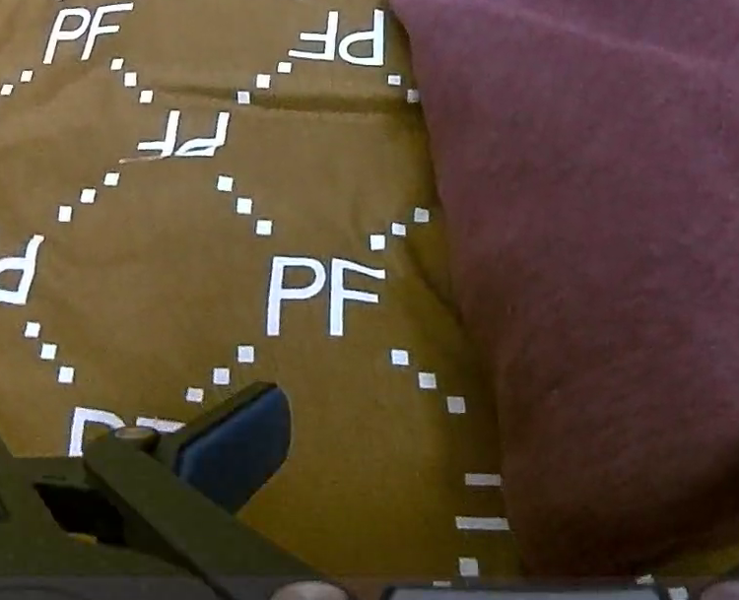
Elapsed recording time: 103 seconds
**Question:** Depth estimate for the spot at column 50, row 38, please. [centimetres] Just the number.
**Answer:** 24.9

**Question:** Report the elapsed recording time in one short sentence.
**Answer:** The elapsed recording time is 103 seconds.

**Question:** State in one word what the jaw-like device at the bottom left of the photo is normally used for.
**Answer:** Gripping

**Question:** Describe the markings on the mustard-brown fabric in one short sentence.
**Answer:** It has white letters "PF" in different orientations, joined by diagonal rows of small white squares.

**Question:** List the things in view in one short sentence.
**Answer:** A mustard-brown fabric with white printing, a maroon cloth, and part of a gripper with a dark blue pad are in view.

